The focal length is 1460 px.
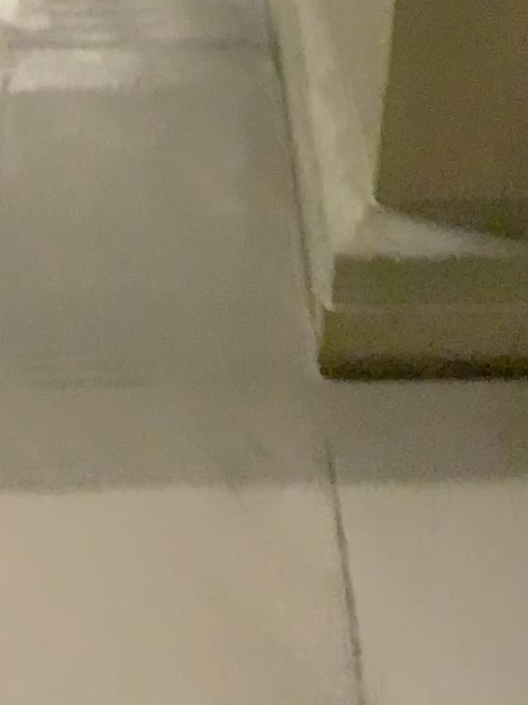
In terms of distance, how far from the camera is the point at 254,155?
2.35 m

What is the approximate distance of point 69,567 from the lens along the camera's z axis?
176cm

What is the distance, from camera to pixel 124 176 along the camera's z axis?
2294 mm

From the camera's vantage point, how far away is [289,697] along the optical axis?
1648mm

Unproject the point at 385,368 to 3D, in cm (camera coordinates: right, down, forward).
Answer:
(16, 2, 199)

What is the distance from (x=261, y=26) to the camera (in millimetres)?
2667

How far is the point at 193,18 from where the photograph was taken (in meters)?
2.67

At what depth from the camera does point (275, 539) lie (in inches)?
70.8

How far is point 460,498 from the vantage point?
1.86 meters

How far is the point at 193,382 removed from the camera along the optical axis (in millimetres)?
2012
